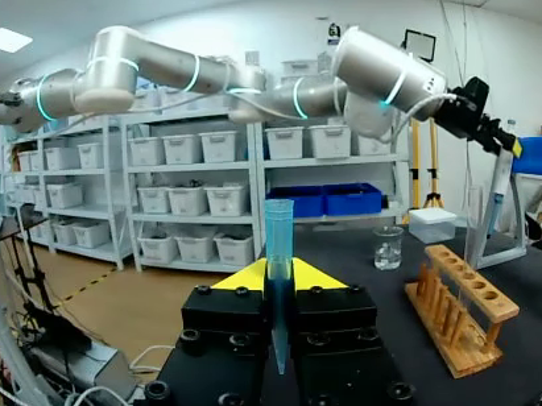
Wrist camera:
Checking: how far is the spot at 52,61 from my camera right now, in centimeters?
272.1 cm
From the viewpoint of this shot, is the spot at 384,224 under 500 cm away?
Yep
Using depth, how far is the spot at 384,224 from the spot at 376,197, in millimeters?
572 mm
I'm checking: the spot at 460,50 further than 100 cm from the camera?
Yep
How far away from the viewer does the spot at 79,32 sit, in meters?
2.338 m
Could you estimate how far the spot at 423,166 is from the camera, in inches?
90.8 in
